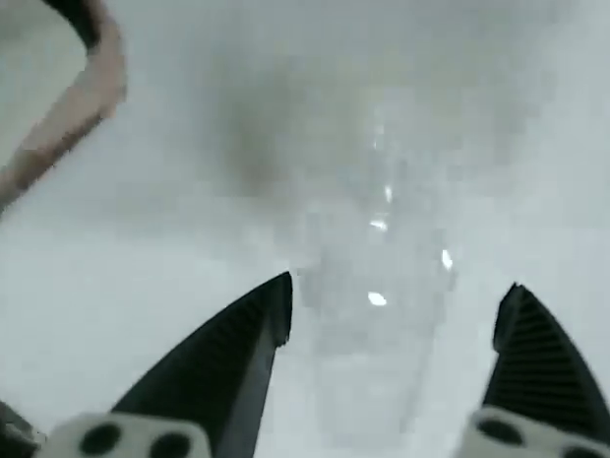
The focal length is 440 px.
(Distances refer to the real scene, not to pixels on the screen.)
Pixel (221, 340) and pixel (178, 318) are 93 millimeters apart.
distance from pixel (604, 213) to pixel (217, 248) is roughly 146 millimeters
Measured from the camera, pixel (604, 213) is 163 millimeters away.
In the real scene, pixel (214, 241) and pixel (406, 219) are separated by 74 millimeters, point to point.
